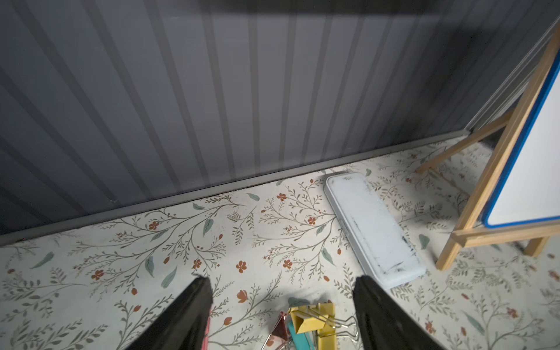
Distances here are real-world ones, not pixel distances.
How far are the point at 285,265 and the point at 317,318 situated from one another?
88mm

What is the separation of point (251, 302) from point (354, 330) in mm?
147

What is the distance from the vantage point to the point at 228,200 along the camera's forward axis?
0.389 metres

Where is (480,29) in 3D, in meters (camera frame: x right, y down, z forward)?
(0.393, -0.266, 0.385)

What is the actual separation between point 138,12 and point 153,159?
0.668 feet

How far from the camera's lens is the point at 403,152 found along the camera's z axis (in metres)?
0.512

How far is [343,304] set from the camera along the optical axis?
0.948 ft

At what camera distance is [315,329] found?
24.6cm

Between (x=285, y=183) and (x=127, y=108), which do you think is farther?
(x=285, y=183)

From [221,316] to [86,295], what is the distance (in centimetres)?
19.4

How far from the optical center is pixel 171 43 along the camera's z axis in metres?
0.244

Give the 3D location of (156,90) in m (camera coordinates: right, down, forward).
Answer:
(-0.173, -0.110, 0.274)

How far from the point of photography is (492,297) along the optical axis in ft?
1.000

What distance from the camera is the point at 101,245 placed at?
1.054 ft

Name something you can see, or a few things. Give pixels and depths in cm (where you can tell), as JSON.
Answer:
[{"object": "flat grey lidded case", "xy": [372, 230], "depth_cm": 33.1}, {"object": "wooden easel", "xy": [530, 167]}]

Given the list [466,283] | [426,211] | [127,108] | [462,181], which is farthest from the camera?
[462,181]

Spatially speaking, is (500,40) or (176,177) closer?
(176,177)

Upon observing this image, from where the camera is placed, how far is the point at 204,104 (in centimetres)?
31.0
